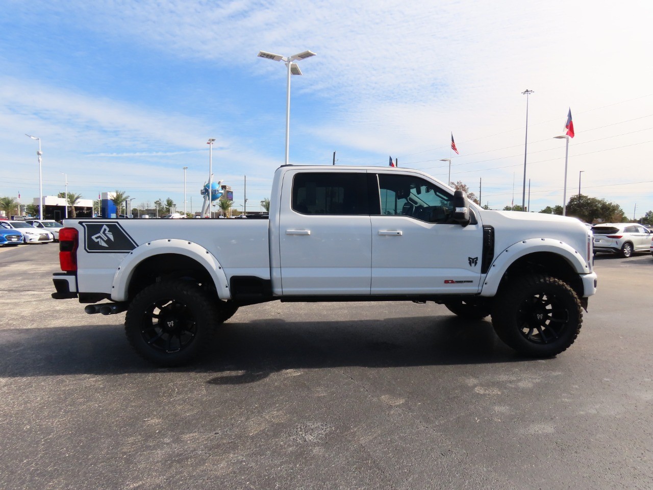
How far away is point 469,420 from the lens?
3322 mm

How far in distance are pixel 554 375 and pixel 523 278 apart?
1.05m

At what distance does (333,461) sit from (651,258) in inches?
804

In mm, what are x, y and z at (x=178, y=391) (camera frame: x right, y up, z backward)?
(-1330, -1316, -3869)

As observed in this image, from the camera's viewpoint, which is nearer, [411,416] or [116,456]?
[116,456]

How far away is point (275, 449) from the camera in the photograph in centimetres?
291

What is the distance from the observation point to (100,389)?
153 inches

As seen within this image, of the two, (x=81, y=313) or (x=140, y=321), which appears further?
(x=81, y=313)

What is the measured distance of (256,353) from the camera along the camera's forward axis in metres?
4.91

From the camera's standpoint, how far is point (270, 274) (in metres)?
4.46

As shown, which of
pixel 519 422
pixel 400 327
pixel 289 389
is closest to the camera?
pixel 519 422

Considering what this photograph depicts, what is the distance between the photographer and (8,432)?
3121mm

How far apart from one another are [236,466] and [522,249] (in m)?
3.56

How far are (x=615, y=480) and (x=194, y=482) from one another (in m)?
2.52

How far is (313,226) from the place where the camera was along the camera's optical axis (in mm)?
4461

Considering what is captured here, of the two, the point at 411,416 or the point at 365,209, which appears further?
the point at 365,209

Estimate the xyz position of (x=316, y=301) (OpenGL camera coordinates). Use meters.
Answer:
(-0.11, -0.61, -4.66)

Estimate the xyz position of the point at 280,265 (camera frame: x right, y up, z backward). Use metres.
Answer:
(-0.48, -0.21, -4.46)

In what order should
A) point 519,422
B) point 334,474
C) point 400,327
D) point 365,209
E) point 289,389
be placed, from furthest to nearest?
point 400,327
point 365,209
point 289,389
point 519,422
point 334,474

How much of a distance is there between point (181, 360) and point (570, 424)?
3.54 m

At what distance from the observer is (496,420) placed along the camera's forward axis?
3.32 meters

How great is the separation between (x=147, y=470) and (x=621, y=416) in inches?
139

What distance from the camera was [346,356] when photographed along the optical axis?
4.84 meters
